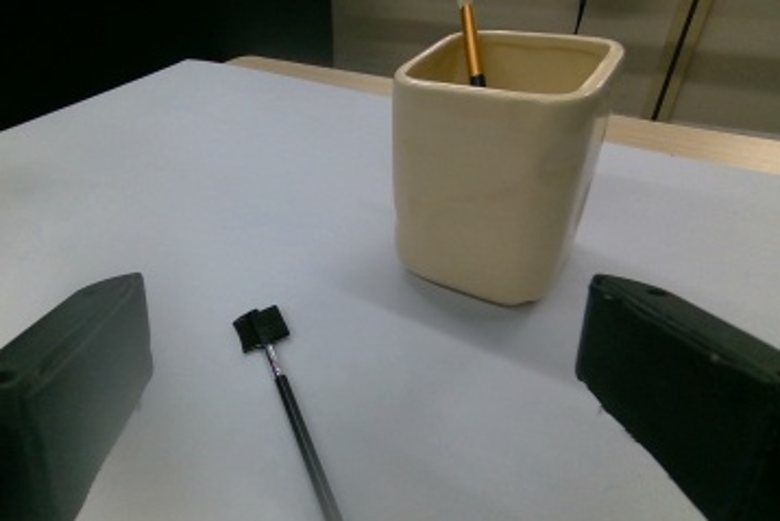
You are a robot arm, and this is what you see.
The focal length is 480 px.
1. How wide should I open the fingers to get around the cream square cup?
Measured across, the cream square cup comes to 8.6 centimeters.
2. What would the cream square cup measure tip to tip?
The estimated length of the cream square cup is 13.0 centimeters.
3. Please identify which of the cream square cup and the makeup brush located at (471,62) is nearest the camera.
The nearer to the camera, of the cream square cup and the makeup brush located at (471,62), is the cream square cup.
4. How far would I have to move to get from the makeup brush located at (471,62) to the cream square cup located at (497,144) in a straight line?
Going straight from the makeup brush located at (471,62) to the cream square cup located at (497,144) covers 7.2 centimeters.
